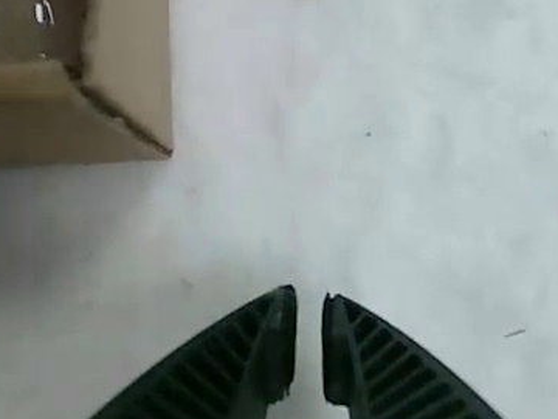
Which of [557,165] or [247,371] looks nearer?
[247,371]

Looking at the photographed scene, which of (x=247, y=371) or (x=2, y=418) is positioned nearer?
(x=247, y=371)

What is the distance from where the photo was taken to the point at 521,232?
0.571ft

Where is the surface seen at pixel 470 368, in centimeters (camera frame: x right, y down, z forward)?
(4.7, 3.9, 17.0)

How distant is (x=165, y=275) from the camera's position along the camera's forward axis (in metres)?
0.175

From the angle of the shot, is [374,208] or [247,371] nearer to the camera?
[247,371]

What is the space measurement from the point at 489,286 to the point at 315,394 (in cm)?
5.1

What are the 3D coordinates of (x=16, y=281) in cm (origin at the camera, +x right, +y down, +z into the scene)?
(-6.4, 1.8, 17.7)

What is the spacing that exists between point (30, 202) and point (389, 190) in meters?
0.090

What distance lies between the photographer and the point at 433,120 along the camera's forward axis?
0.587ft

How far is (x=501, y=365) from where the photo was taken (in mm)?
170

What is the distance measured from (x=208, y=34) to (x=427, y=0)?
58 mm

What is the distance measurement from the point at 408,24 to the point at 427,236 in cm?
5.6

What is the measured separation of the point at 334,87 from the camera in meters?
0.181

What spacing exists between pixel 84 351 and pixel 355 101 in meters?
0.092

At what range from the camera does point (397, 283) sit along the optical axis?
0.173 meters

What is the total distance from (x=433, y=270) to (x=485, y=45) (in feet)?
0.198

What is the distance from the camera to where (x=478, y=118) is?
0.179 meters

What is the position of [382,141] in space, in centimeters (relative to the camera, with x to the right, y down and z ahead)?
(2.6, -1.7, 17.8)

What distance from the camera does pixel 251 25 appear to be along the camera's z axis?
184 millimetres

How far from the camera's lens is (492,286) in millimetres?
173
